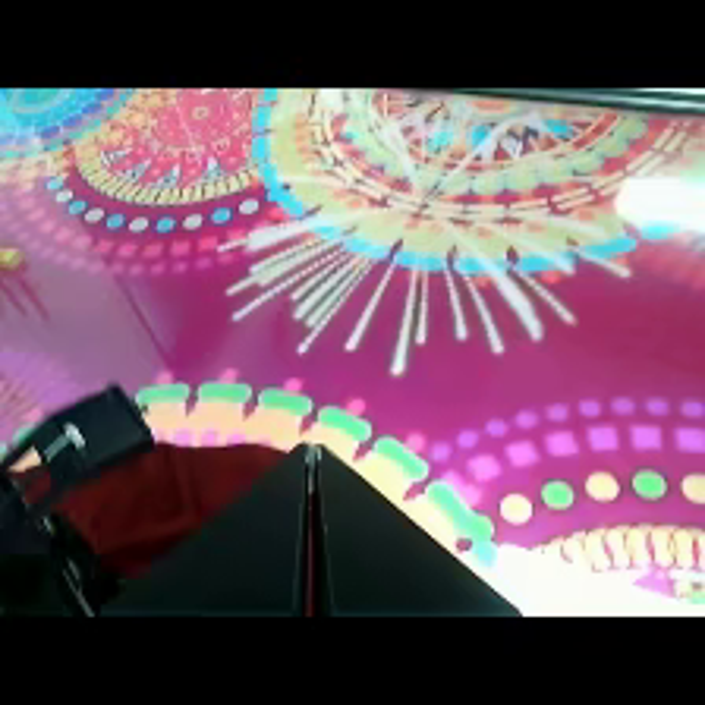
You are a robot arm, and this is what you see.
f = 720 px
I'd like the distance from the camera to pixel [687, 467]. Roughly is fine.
51 centimeters
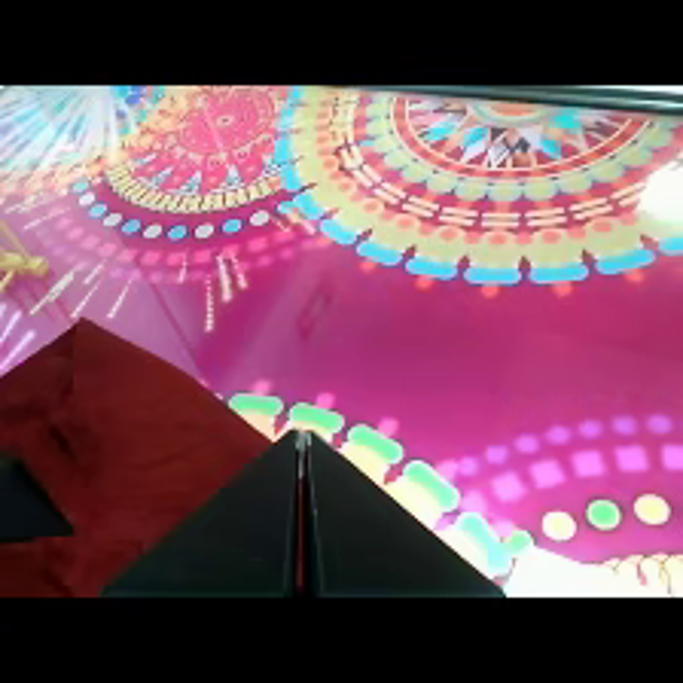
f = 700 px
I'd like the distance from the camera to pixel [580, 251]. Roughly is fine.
63 centimeters
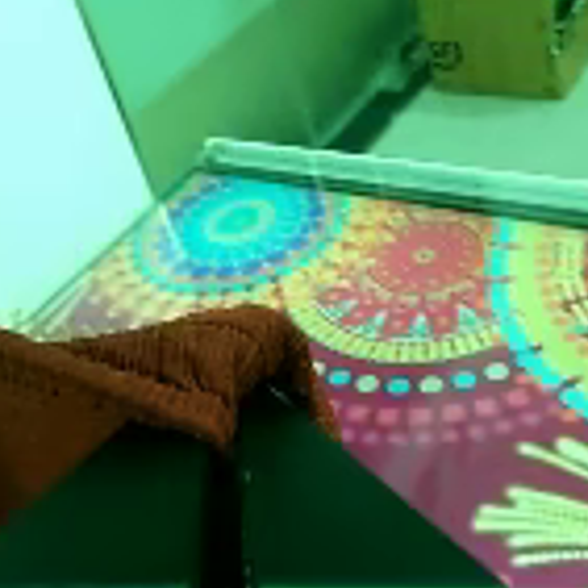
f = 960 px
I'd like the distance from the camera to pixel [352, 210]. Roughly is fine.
128 centimeters
